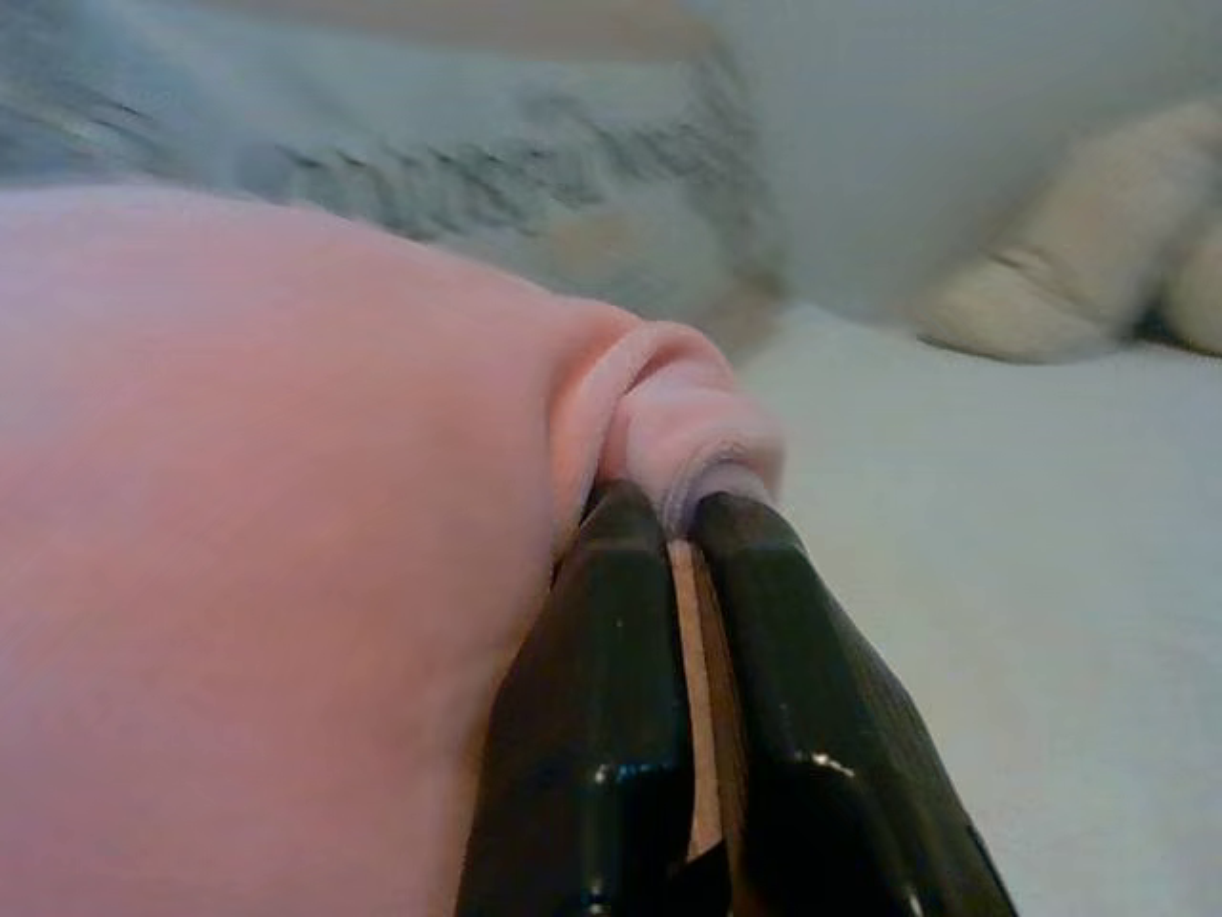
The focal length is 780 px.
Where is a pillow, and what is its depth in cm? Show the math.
Location: (1072, 281)
Edge pixels: (1045, 193), (1150, 296)
Apparent size = √((1150 − 1045)² + (296 − 193)²) = 147 px
Physical size ≈ 16.9 cm
Depth = focal length × physical size ÷ apparent size = 780 × 16.9 ÷ 147 = 89.7 cm
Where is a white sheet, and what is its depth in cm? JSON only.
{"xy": [1003, 600], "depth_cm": 48.2}
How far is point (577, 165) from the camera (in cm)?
72.3
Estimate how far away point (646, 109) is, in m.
0.860
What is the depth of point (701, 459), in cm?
9.9
